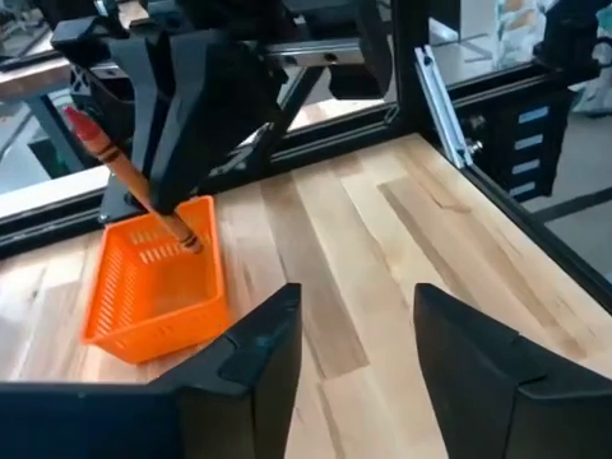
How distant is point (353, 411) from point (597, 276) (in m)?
0.23

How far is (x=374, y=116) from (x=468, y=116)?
0.13 meters

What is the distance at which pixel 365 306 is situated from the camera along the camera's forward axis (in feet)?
1.17

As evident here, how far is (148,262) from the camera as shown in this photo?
446 millimetres

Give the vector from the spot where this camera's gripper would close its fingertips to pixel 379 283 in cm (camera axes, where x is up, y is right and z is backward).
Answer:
(-2.9, 5.1, -26.2)

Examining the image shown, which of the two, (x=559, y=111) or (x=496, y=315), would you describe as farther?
(x=559, y=111)

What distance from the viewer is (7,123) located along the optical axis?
11.833 ft

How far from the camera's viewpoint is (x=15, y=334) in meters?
0.42

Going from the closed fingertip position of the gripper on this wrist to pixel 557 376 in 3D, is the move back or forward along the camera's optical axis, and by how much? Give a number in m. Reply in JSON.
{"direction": "back", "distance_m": 0.050}

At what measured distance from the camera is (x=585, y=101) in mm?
2040

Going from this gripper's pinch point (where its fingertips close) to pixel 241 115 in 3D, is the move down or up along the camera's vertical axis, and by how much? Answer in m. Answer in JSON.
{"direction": "up", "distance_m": 0.076}

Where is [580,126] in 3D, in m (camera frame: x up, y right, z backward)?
(0.518, 1.386, -2.007)

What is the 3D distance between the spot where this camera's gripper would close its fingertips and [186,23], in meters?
0.17

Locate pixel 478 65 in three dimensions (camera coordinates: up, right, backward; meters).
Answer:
(1.100, 1.161, -2.714)

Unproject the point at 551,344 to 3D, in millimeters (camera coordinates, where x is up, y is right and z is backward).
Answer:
(-84, 179, -291)

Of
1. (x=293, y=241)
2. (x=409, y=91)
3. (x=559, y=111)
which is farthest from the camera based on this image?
(x=559, y=111)

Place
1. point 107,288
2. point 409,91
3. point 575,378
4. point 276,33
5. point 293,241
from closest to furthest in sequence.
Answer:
point 575,378, point 276,33, point 107,288, point 293,241, point 409,91

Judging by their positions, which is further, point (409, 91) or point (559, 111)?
point (559, 111)

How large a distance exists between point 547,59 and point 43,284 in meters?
0.71

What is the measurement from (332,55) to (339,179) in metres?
0.33

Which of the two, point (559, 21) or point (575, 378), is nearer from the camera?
point (575, 378)

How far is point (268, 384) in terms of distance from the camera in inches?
2.51

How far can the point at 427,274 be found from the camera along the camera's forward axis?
366 millimetres

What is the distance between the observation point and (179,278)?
43.4 cm

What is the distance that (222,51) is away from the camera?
177 millimetres

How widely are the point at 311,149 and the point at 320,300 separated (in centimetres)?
24.2

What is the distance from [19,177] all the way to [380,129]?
2.92 meters
